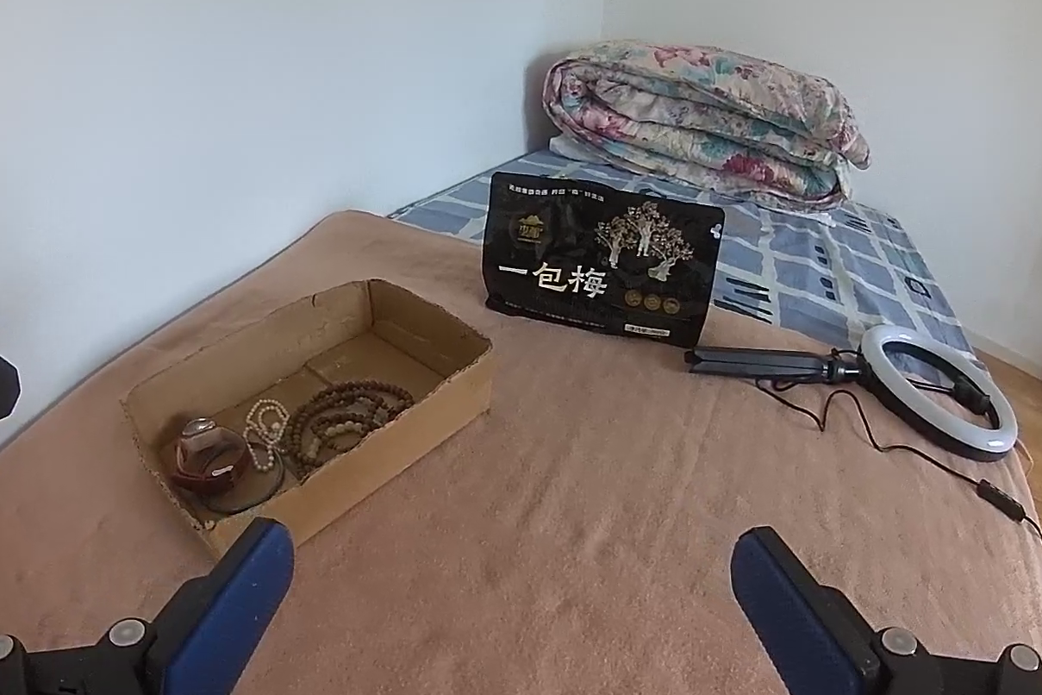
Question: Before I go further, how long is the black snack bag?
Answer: 0.233 meters

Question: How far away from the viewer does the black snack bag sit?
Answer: 0.517 meters

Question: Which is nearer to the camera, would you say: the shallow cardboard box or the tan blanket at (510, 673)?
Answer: the tan blanket

